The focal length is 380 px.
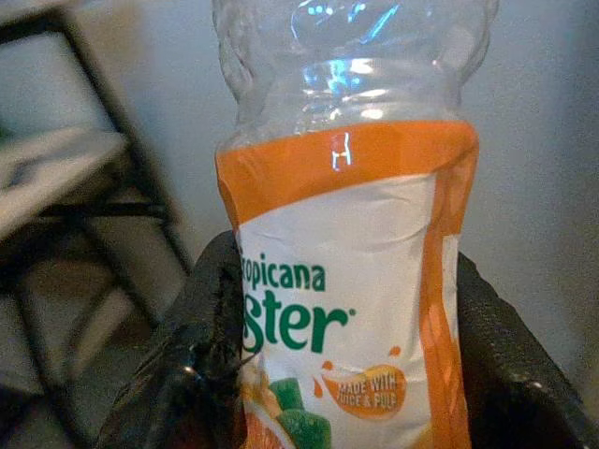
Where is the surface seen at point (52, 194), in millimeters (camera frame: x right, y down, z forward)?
(-306, -31, 467)

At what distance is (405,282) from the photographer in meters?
0.059

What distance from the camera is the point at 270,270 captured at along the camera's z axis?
0.061m

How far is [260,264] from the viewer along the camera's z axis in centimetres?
6.2

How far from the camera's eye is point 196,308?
6.9cm

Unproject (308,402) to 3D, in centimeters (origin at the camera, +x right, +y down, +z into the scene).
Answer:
(0.1, 2.9, 6.0)

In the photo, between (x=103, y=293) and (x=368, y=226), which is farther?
(x=103, y=293)

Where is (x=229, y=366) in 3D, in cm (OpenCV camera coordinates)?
(-1.2, 2.5, 6.4)

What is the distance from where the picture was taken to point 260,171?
61 mm

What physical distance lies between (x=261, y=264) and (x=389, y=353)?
2.4cm

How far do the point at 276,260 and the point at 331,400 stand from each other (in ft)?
0.077

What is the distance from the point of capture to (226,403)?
0.064m

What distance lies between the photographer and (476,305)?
0.224 feet

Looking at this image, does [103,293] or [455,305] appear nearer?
[455,305]

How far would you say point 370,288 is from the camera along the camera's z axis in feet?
0.191

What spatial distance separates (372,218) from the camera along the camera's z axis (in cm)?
5.8

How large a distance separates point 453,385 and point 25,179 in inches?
23.39

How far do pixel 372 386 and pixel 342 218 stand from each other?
0.026 meters

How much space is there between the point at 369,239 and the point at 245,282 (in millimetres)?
23
